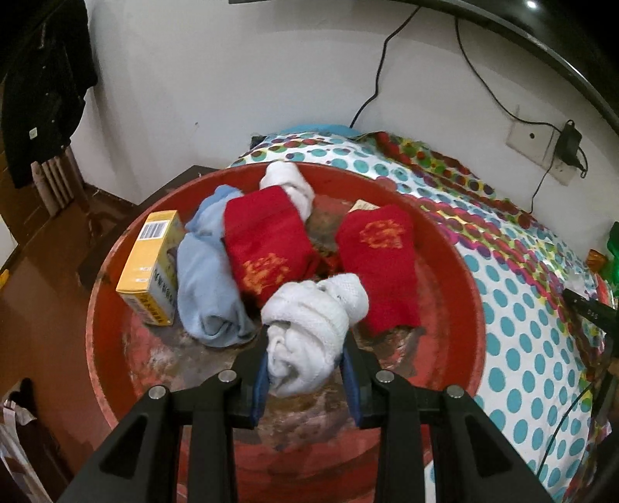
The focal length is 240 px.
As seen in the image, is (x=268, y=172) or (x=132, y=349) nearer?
(x=132, y=349)

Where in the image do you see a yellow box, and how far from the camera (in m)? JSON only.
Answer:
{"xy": [153, 266], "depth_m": 0.142}

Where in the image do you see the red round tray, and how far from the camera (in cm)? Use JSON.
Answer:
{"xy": [460, 279], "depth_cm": 17.6}

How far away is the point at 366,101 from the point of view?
34.5 cm

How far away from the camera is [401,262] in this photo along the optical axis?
161 mm

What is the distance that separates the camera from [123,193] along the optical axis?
3.697ft

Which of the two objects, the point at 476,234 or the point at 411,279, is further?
the point at 476,234

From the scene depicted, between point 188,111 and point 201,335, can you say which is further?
point 188,111

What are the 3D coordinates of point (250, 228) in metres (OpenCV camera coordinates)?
(-0.041, -0.028, 0.170)

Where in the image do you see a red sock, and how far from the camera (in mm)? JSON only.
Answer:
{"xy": [267, 247], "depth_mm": 166}

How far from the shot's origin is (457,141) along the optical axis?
12.52 inches

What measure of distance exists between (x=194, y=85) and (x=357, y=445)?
76.1 cm

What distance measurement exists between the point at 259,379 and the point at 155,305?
0.376ft

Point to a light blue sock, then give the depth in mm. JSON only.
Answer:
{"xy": [209, 279], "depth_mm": 139}

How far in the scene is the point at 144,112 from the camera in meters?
0.58

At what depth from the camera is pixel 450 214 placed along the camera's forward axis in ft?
0.94

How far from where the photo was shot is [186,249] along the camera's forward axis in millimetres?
153

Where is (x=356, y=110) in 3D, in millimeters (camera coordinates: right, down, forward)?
(96, -292, 369)

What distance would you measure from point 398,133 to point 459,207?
17.9 cm

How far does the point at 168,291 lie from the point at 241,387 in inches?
5.01

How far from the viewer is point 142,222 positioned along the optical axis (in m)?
0.20
